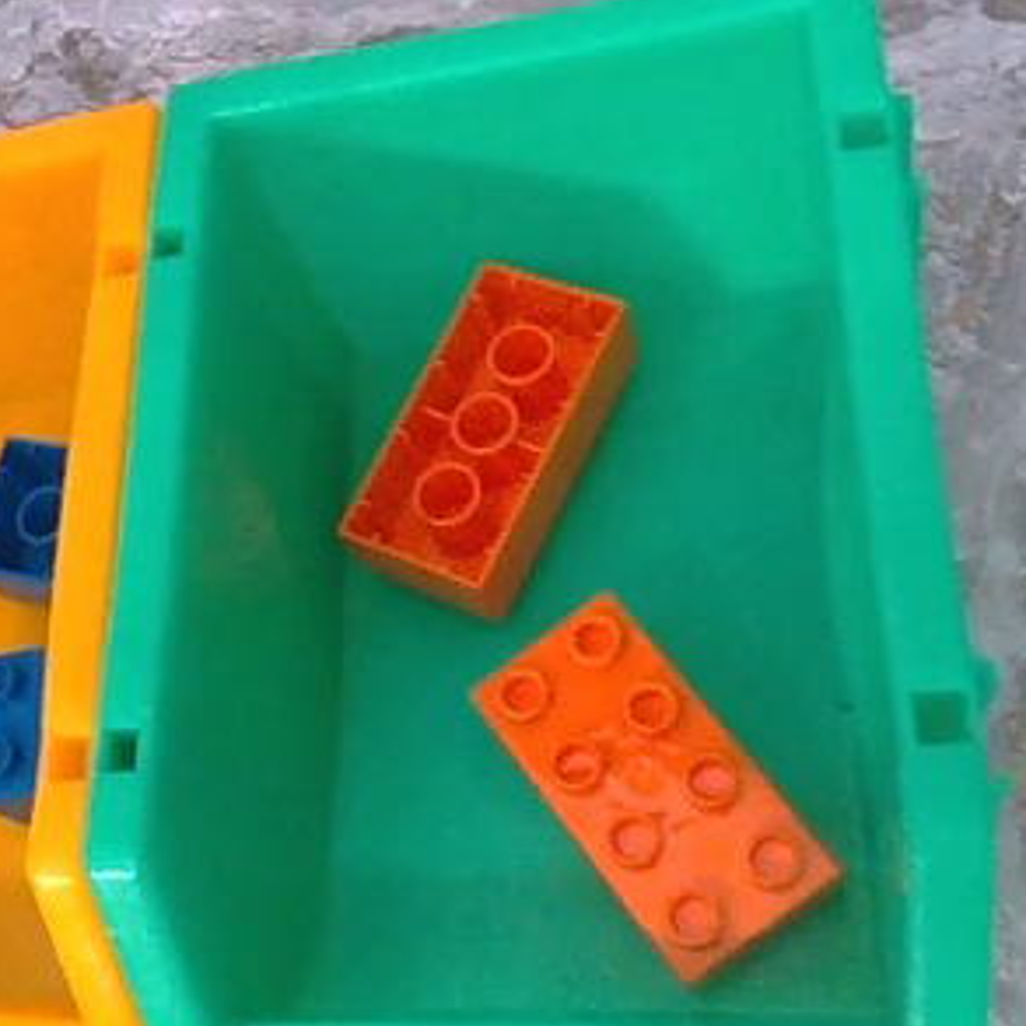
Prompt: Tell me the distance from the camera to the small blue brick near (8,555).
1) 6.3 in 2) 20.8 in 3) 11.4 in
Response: 3

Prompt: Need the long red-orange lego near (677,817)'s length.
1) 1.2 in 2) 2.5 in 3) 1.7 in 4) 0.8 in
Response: 2

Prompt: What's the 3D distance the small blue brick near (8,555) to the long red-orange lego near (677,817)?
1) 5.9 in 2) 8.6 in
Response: 1

